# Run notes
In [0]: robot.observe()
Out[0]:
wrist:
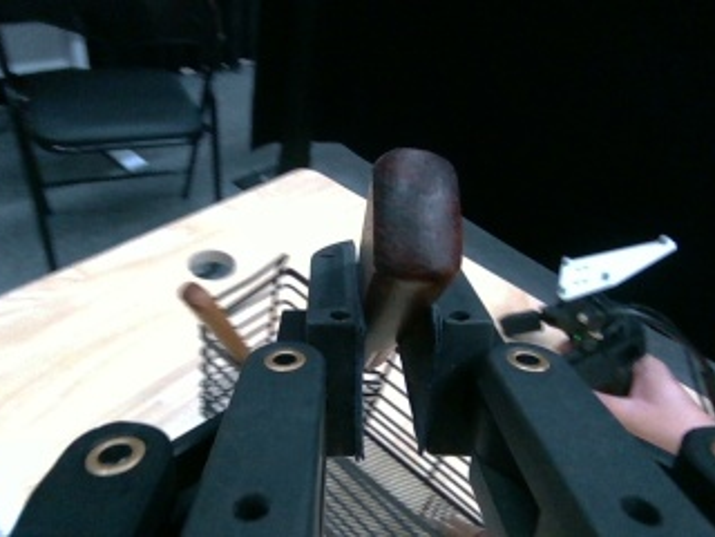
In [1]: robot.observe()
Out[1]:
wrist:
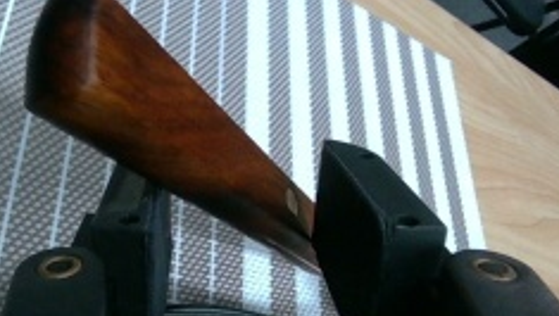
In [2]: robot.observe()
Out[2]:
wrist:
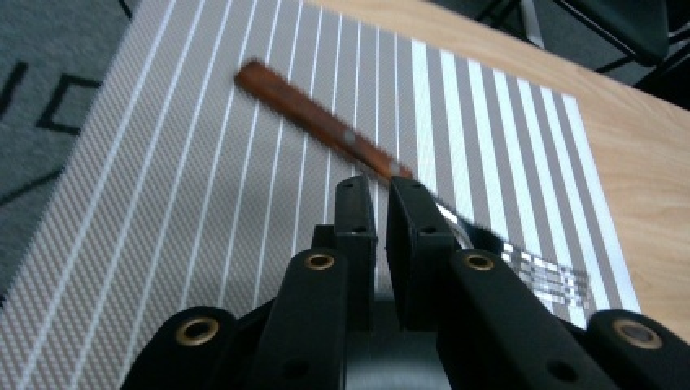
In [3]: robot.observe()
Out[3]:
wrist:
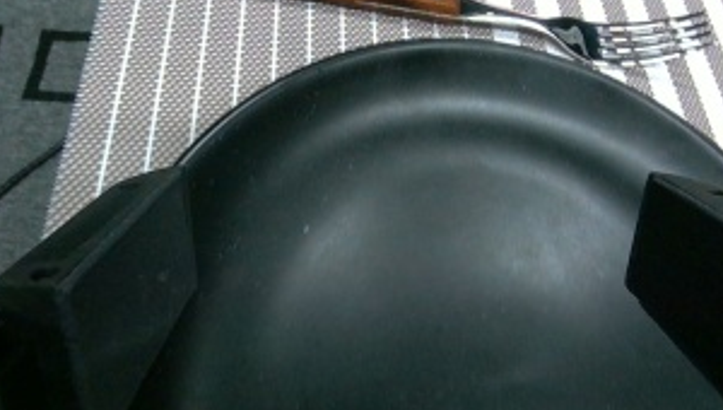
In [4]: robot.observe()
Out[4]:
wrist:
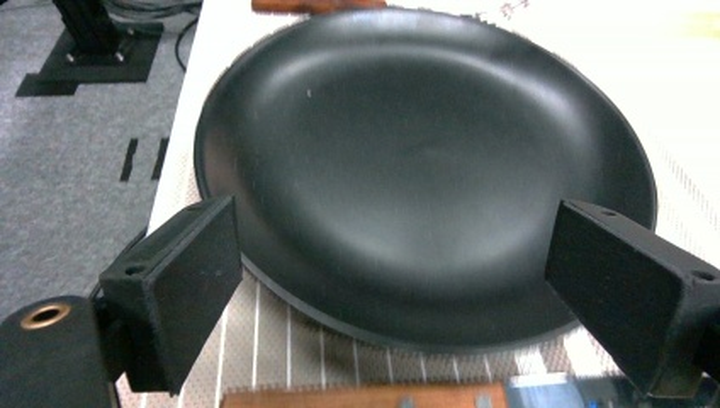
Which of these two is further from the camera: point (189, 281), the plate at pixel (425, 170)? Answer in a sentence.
The more distant is the plate at pixel (425, 170).

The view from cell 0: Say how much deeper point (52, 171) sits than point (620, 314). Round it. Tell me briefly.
44 inches behind.

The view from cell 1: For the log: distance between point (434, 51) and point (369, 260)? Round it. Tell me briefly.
roughly 10 inches

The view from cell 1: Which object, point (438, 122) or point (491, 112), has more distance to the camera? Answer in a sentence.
Point (491, 112) is further.

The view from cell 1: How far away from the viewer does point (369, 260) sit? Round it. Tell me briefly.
Looks like 3 inches.

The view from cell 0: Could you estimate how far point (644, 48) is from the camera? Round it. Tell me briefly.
Around 39 inches.

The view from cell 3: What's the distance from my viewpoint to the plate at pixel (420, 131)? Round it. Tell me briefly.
7 inches from the camera.

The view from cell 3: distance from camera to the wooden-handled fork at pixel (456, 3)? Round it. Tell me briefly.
About 8 inches.

